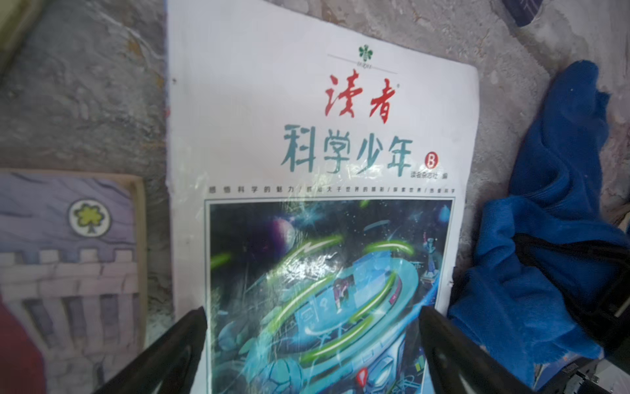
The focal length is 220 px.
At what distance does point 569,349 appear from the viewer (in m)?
0.159

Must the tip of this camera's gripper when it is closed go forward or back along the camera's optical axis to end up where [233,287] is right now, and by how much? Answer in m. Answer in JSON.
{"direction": "forward", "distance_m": 0.017}

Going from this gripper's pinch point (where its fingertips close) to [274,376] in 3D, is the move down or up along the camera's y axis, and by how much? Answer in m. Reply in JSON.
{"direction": "down", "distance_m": 0.051}

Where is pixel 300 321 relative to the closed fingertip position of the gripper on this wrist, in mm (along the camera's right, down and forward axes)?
(-7, 22, 38)

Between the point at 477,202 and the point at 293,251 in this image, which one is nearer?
the point at 293,251

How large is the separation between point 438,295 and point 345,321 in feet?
0.291

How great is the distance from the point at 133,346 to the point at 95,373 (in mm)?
16

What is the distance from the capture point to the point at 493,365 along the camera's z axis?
0.063m

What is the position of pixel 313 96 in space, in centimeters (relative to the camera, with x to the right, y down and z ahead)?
(0.0, -4.8, 11.7)

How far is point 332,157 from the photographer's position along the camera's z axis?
0.414 ft

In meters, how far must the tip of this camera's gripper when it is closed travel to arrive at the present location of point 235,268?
0.045

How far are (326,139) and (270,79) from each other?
40mm

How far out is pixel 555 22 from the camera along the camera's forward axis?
0.646 ft

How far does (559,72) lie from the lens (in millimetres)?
212

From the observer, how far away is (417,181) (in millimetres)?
153

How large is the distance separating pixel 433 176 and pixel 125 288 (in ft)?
0.603

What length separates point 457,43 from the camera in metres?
0.153

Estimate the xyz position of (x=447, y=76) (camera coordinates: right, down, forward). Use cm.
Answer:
(9.4, -7.6, 15.3)

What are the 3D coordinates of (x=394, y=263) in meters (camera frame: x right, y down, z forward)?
(0.058, 0.047, 0.157)

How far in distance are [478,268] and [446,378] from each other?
0.441ft

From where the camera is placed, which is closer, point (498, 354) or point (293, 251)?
point (293, 251)

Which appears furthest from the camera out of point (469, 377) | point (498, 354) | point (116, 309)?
point (498, 354)

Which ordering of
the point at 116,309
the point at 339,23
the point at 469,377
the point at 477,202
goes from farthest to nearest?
1. the point at 477,202
2. the point at 339,23
3. the point at 116,309
4. the point at 469,377

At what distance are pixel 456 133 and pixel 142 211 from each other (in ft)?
0.643

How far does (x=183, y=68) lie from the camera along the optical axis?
9.2 centimetres

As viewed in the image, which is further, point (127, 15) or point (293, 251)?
point (293, 251)

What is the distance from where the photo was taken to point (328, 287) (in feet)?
0.452
